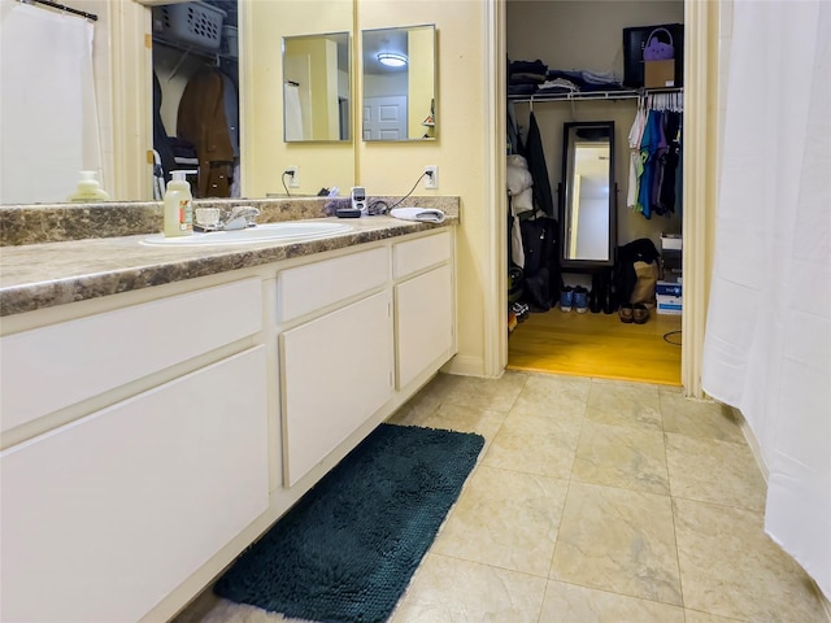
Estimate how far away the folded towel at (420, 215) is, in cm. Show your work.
Edges: (389, 212), (445, 216)
Physical span ≈ 22.7 cm
Span in pixels = √((445 - 389)² + (216 - 212)²) = 56 px
Focal length ≈ 590 px
Depth = focal length · physical span / span in pixels = 590 · 22.7 / 56 = 239.2 cm
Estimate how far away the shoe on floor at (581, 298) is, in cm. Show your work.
Edges: (579, 285), (579, 313)
Physical span ≈ 20.9 cm
Span in pixels = 313 - 285 = 28 px
Depth = focal length · physical span / span in pixels = 590 · 20.9 / 28 = 440.4 cm
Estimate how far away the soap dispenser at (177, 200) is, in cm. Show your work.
Edges: (178, 170), (177, 236)
Physical span ≈ 17.3 cm
Span in pixels = √((178 - 177)² + (236 - 170)²) = 66 px
Depth = focal length · physical span / span in pixels = 590 · 17.3 / 66 = 154.7 cm
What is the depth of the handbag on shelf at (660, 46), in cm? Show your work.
Edges: (659, 27), (659, 60)
Physical span ≈ 23.7 cm
Span in pixels = 60 - 27 = 33 px
Depth = focal length · physical span / span in pixels = 590 · 23.7 / 33 = 423.7 cm
